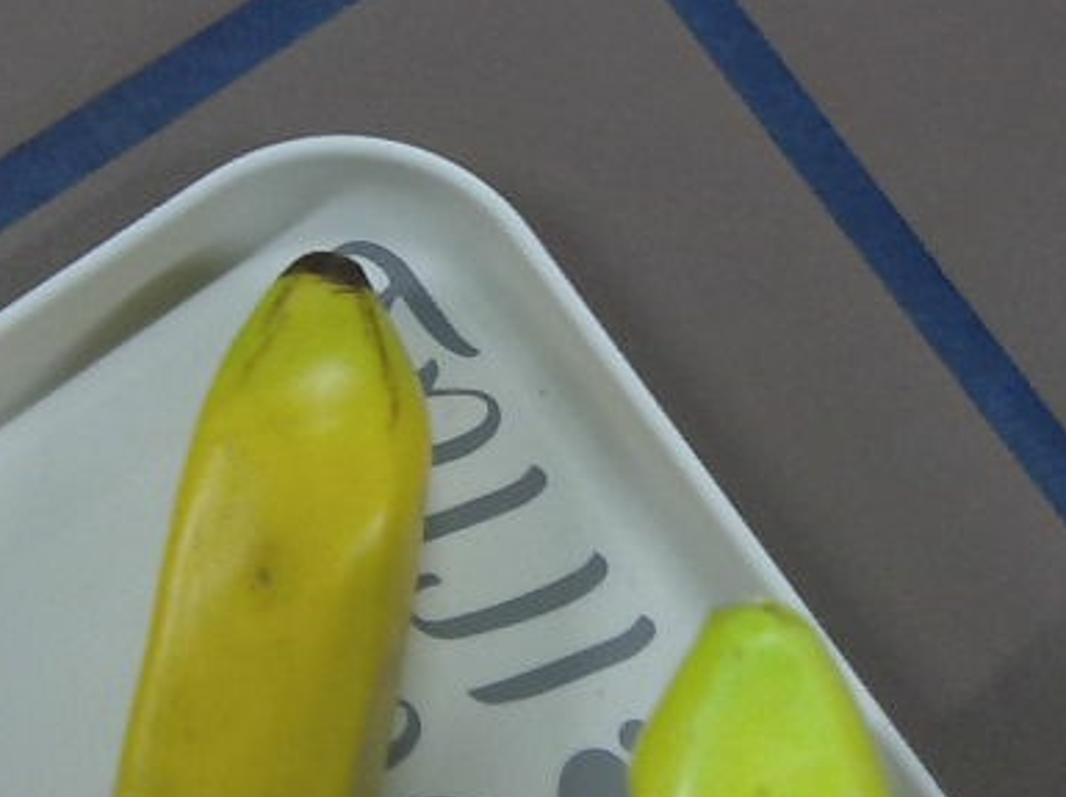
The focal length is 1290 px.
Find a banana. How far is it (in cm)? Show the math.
Pixel: (258, 726)
Edge pixels: (162, 576), (405, 630)
Span in the image = √((405 − 162)² + (630 − 576)²) = 249 px
Actual span ≈ 3.1 cm
Depth = focal length × actual span / span in the image = 1290 × 3.1 / 249 = 16.1 cm
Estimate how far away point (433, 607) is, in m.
0.196
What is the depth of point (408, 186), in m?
0.200
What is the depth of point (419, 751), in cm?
19.2
